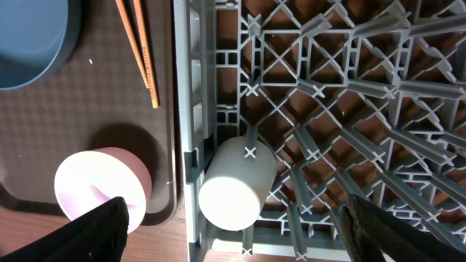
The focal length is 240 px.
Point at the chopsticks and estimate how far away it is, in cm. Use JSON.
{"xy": [148, 54], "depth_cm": 27.5}
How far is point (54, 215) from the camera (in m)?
0.362
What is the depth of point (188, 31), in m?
0.184
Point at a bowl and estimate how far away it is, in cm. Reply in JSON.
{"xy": [98, 185], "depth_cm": 33.0}
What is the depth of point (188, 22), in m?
0.181
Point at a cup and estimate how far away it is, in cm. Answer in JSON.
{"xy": [233, 185], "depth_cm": 20.9}
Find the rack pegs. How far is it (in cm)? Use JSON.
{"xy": [362, 144], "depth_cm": 23.5}
